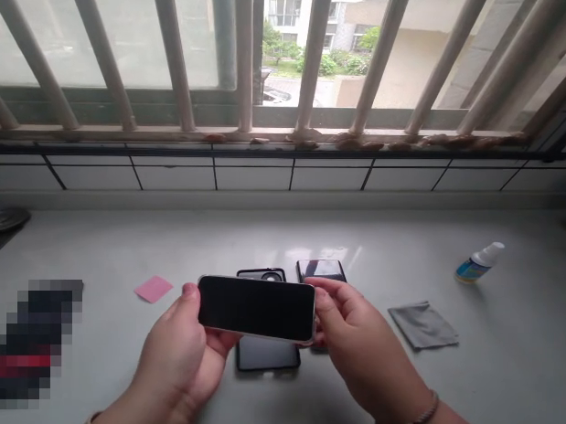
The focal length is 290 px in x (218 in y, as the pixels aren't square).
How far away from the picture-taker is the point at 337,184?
1.994 ft

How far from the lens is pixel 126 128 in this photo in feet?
1.546

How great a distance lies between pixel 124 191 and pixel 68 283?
0.773ft

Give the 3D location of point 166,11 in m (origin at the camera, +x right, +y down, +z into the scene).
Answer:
(-0.154, -0.352, 0.332)

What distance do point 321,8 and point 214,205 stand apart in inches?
18.37

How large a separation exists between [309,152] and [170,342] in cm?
41.6

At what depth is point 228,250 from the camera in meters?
0.552

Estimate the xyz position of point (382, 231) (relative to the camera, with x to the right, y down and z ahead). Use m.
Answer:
(0.198, 0.048, 0.616)

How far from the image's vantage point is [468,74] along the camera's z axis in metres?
0.646

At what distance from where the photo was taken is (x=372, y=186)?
2.038 feet

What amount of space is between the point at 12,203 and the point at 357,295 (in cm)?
67.6

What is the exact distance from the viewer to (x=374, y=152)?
540 mm

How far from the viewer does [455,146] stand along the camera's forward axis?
0.545 metres

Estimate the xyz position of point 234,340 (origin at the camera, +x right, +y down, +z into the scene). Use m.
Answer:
(-0.055, 0.186, 0.350)

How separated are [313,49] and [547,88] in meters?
0.410

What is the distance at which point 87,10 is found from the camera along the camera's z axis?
0.323 metres

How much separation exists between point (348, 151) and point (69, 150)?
1.651 feet

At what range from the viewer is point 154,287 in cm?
46.2
